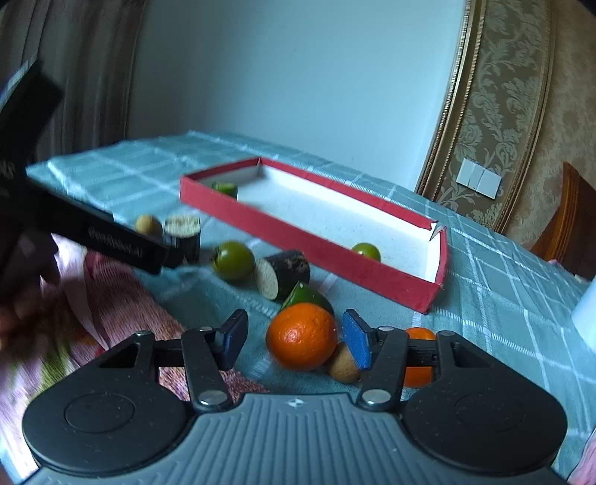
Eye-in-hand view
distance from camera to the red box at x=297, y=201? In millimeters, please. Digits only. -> 399
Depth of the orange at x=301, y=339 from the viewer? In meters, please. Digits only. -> 0.148
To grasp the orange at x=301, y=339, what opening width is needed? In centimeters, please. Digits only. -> 4.1
